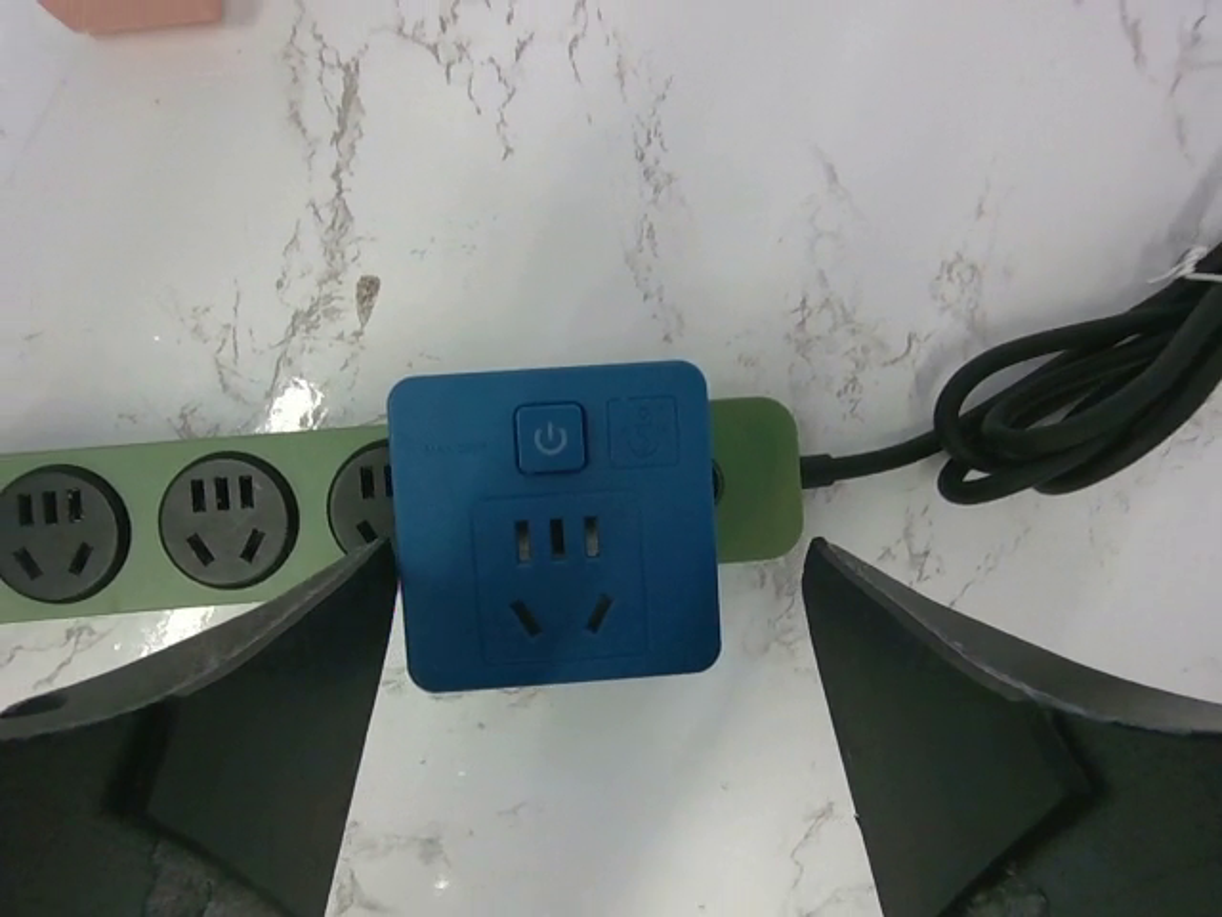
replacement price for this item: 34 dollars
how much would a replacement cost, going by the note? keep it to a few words 34 dollars
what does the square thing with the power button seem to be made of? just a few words blue plastic
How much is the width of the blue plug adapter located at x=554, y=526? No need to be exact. Around 6 centimetres.
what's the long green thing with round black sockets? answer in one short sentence it's a power strip.
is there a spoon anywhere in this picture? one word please no
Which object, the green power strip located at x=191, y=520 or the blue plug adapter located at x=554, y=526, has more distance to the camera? The green power strip.
